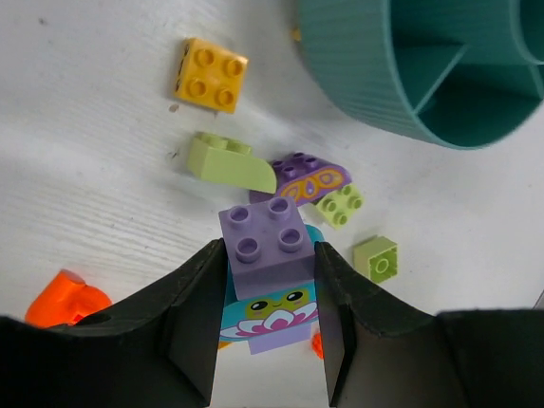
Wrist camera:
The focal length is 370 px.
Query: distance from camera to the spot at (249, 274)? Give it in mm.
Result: 136 mm
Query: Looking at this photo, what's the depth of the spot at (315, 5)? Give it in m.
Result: 0.188 m
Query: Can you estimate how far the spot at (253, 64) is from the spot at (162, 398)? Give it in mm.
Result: 197 mm
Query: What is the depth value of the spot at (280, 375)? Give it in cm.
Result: 32.8 cm
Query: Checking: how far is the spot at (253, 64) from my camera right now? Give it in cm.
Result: 22.6 cm
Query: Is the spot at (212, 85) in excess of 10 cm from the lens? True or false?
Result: True
